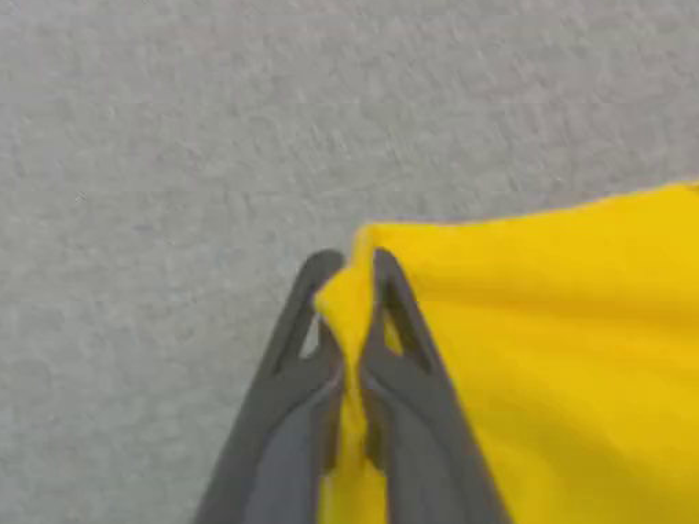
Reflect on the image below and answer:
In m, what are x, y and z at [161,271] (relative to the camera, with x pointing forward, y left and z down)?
(0.158, 0.045, 0.002)

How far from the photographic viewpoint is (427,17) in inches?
6.26

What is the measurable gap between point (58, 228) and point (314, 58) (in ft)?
0.26

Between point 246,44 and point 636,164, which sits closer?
point 636,164

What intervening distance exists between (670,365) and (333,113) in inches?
3.52

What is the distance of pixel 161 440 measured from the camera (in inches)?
5.89

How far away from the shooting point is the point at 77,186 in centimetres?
16.9

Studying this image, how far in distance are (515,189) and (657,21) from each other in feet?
0.16

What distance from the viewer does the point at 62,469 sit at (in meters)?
0.15

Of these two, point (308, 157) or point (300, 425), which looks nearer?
point (300, 425)

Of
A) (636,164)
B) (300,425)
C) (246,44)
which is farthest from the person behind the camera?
(246,44)

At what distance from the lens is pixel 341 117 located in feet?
0.52

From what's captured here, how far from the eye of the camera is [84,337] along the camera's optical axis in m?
0.16

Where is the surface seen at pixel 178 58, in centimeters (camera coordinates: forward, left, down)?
(17.2, 4.5, -5.4)

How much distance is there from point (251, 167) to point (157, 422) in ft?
0.21

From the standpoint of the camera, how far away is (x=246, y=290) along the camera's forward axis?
0.501 feet

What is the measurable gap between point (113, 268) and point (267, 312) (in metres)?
0.04

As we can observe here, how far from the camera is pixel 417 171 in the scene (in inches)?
5.91

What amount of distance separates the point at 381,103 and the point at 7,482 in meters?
0.12

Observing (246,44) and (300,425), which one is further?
(246,44)

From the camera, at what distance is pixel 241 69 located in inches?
6.56

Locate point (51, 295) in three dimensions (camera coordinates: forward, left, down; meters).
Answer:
(0.164, 0.074, 0.008)

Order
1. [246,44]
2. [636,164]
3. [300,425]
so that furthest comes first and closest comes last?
[246,44] → [636,164] → [300,425]
